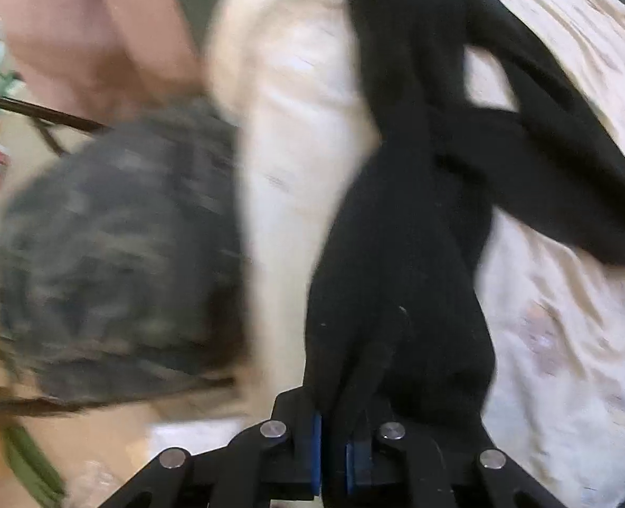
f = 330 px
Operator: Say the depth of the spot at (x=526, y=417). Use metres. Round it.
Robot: Approximately 0.21m.
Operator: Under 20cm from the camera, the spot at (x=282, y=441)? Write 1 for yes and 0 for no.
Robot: 1
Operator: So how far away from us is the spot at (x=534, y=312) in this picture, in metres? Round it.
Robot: It's roughly 0.24m from the lens.
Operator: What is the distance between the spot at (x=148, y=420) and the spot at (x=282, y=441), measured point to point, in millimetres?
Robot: It's about 794mm.
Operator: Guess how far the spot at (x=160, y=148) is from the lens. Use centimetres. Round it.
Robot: Around 27cm.
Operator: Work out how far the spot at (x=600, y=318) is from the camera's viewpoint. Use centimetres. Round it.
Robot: It's 23cm away.
